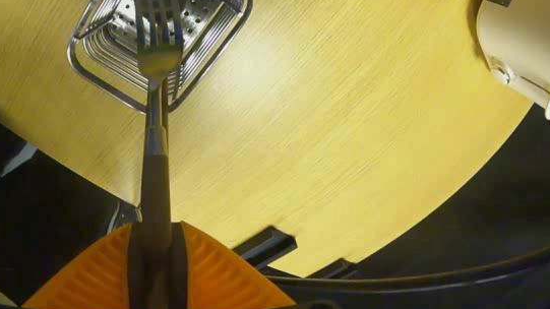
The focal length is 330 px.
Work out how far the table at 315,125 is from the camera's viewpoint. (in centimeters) 32 cm, roughly.
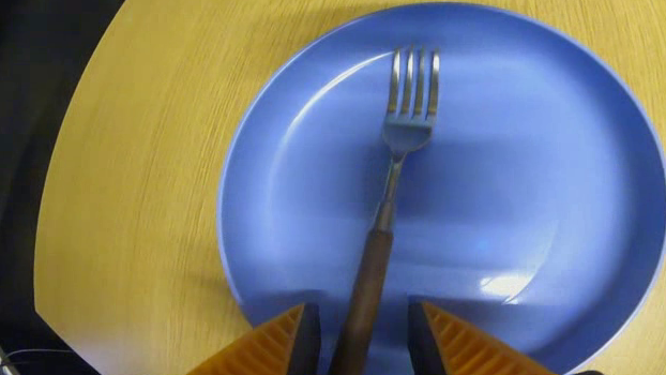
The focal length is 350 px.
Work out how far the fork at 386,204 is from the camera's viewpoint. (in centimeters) 15 cm, roughly.
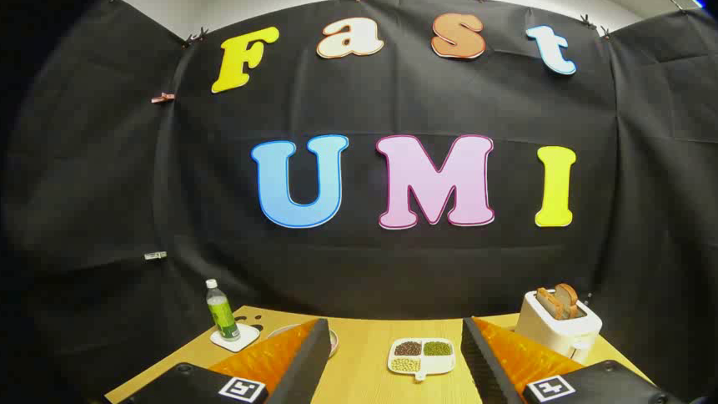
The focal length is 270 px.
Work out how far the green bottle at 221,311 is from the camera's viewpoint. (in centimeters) 63 cm, roughly.
